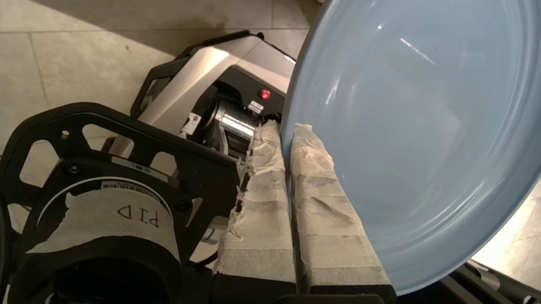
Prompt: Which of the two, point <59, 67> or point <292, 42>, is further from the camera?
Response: point <292, 42>

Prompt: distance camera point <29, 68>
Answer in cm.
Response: 89.7

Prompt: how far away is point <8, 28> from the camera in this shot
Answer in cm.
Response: 84.7

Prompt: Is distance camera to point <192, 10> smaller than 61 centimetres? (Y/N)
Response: N.

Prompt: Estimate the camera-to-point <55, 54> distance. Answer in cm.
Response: 90.5

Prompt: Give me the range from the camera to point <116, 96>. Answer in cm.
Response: 100.1

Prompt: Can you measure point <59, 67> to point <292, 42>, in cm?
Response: 73.2

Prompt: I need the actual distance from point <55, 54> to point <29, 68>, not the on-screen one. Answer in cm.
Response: 8.4

